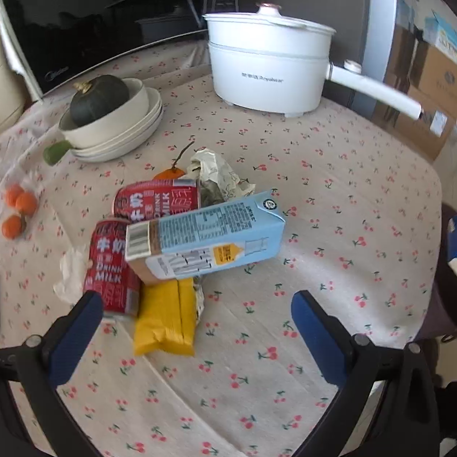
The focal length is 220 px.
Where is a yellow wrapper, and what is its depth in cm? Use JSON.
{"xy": [166, 321], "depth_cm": 17.8}
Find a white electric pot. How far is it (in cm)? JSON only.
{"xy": [268, 58], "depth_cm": 24.7}
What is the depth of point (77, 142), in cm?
27.8
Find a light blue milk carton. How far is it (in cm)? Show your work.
Location: (206, 240)
Opposite edges: (126, 259), (284, 221)
Size in pixels = √((284 - 126)² + (259 - 221)²) = 163 px
Physical size ≈ 11.7 cm
Distance = focal length · physical size / size in pixels = 220 · 11.7 / 163 = 15.8 cm
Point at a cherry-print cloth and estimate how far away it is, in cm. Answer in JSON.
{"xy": [333, 175], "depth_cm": 25.3}
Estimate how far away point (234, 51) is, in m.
0.260
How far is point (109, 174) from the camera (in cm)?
30.2
